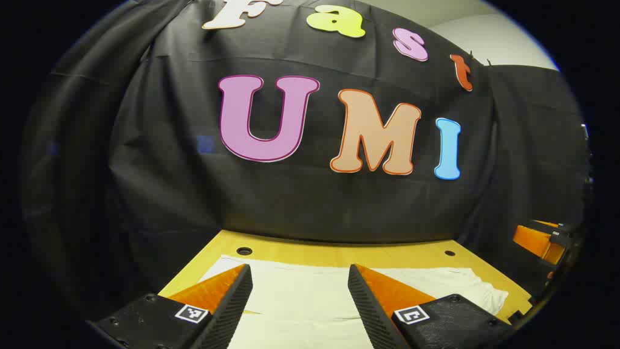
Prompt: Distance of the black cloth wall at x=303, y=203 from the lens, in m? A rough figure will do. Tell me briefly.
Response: The distance from the camera to the black cloth wall at x=303, y=203 is 0.63 m.

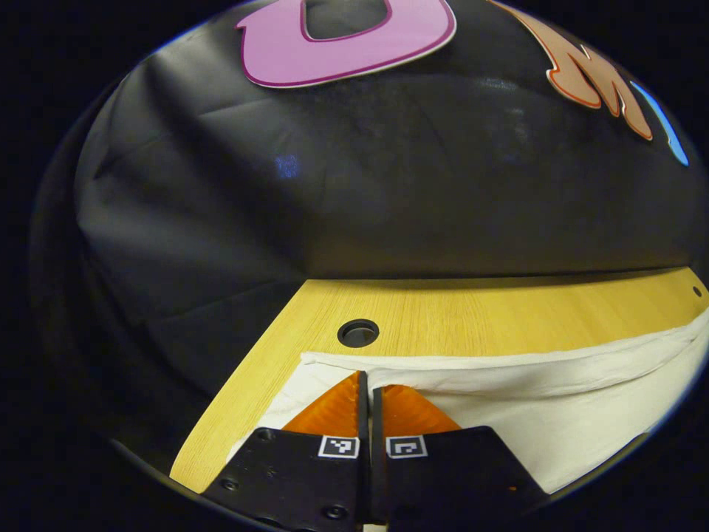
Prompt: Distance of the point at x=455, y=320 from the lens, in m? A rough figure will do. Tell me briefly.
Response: The distance from the camera to the point at x=455, y=320 is 0.26 m.

